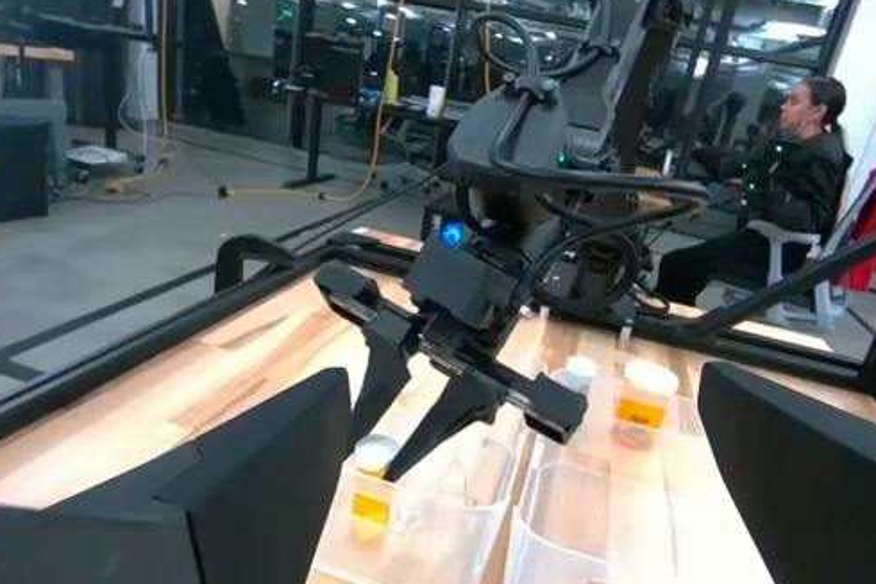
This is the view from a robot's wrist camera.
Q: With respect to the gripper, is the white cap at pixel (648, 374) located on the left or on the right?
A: Right
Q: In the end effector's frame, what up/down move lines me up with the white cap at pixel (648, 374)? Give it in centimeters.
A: 18.5 cm down
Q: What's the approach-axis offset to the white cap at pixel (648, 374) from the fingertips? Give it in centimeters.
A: ~35.1 cm
